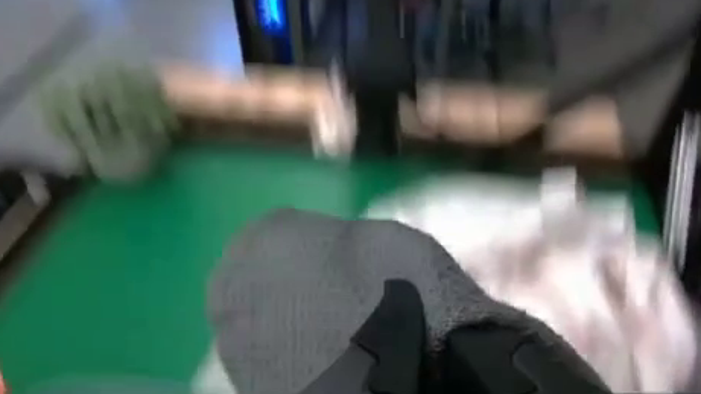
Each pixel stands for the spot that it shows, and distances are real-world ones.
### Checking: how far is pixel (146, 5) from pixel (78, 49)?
Approximately 662 mm

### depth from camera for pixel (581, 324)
Approximately 392 mm

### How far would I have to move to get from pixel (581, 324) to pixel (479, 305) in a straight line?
Approximately 358 mm

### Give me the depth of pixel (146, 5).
Approximately 3322 mm

